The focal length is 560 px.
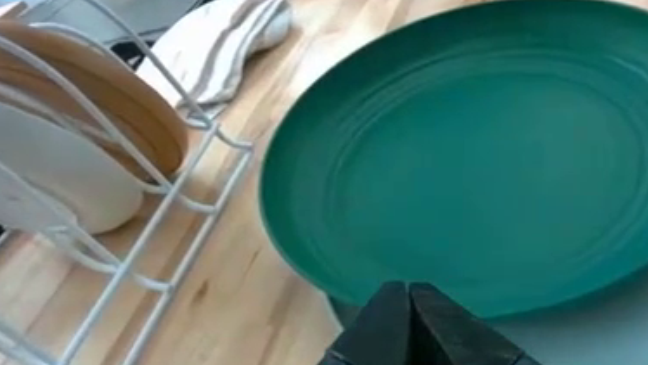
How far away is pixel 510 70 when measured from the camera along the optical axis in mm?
371

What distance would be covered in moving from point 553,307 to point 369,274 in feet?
0.337

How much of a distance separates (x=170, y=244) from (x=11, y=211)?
0.345ft

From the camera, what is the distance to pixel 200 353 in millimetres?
324

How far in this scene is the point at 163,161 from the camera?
436 millimetres

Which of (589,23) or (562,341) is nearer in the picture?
(562,341)

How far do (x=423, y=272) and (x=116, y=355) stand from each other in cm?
20.0

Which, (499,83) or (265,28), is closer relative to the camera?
(499,83)

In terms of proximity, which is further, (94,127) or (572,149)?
(94,127)

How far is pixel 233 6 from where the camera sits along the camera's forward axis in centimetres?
64.3

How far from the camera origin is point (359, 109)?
0.389m

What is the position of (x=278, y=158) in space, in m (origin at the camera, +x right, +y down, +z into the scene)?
(-0.028, -0.015, 0.353)

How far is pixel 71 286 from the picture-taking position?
429mm

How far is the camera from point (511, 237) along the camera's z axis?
0.280 m

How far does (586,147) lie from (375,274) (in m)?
0.136

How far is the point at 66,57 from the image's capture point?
38.2 cm

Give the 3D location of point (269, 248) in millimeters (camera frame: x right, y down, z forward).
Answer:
(-35, 44, 370)
